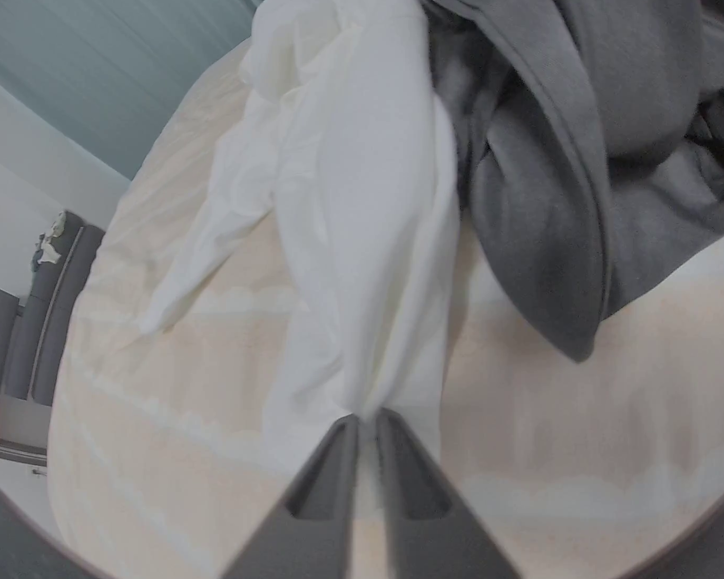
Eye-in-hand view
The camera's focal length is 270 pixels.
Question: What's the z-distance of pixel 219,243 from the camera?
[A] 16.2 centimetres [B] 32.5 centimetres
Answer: [A] 16.2 centimetres

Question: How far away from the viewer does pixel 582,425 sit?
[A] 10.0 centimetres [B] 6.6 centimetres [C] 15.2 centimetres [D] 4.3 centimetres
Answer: [B] 6.6 centimetres

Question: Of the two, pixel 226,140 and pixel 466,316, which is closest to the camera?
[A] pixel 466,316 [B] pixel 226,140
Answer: [A] pixel 466,316

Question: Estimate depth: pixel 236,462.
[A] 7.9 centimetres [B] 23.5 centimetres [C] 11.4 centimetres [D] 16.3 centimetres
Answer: [C] 11.4 centimetres

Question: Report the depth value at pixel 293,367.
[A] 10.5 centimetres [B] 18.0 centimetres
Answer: [A] 10.5 centimetres

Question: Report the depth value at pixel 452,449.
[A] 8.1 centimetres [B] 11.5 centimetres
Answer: [A] 8.1 centimetres

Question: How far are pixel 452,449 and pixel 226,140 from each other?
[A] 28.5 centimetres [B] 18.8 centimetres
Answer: [A] 28.5 centimetres

